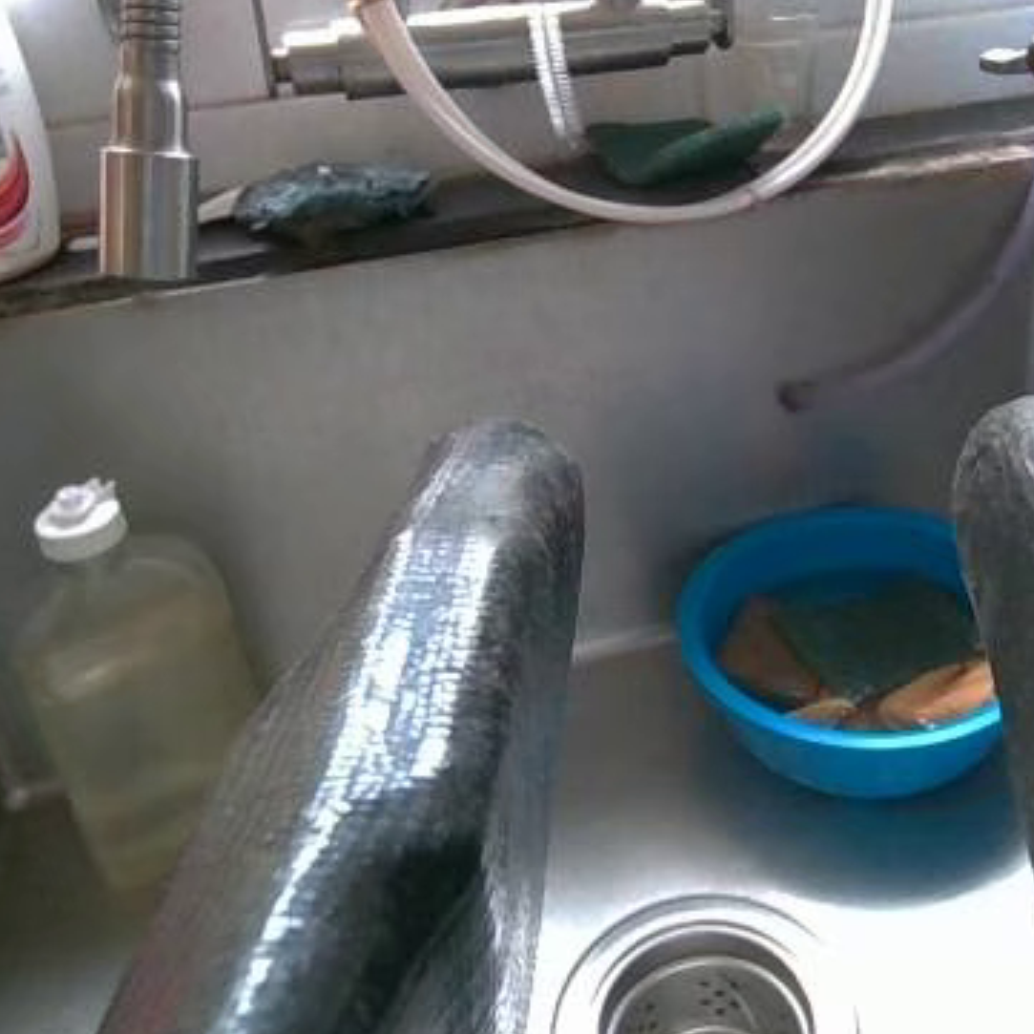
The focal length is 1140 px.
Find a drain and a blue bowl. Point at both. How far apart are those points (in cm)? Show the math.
Drain: pixel (703, 995), depth: about 40.6 cm
Blue bowl: pixel (817, 545), depth: about 54.0 cm
Difference across the image: about 15.6 cm
Depth difference = 54.0 - 40.6 = 13.4 cm
Distance = sqrt(difference across the image^2 + depth difference^2) = sqrt(15.6^2 + 13.4^2) = 20.6 cm
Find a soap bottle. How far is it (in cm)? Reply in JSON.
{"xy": [130, 665], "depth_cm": 41.1}
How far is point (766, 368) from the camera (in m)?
0.520
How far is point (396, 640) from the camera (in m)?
0.064
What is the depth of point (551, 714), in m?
0.077
